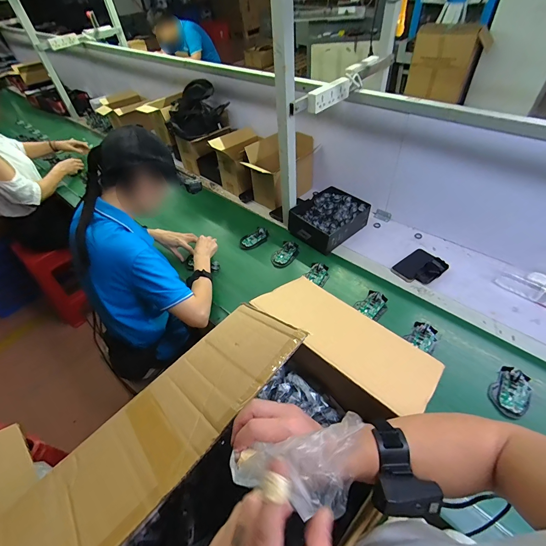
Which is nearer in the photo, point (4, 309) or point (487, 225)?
point (487, 225)

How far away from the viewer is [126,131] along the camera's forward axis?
29.85 inches

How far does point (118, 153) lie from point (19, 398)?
5.231ft

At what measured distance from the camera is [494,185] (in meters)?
0.828

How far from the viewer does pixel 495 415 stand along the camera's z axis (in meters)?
0.650

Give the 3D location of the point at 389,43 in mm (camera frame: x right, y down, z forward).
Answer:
(403, -795, 1043)

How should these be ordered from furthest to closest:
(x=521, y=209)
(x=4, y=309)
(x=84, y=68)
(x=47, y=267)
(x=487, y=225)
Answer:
(x=84, y=68) → (x=4, y=309) → (x=47, y=267) → (x=487, y=225) → (x=521, y=209)

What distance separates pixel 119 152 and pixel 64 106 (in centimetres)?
179.3

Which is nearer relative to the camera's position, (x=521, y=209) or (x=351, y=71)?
(x=521, y=209)

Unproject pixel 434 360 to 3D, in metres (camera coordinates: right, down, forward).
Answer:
(0.291, 0.159, 0.543)

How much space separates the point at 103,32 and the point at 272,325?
8.274 feet

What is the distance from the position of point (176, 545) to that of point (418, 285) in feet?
2.655

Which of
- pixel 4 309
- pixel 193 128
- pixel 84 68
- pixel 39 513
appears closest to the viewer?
pixel 39 513

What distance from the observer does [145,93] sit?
5.918ft

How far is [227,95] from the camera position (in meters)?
1.314

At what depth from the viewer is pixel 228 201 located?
4.111 feet

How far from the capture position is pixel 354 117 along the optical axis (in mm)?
992

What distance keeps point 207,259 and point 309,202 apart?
442mm

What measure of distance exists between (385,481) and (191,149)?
1397mm

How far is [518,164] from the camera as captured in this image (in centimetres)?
74.7

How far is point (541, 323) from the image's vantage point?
0.769m

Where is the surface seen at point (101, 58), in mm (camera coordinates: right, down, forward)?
(-1079, -1353, 1892)

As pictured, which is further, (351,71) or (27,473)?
(351,71)
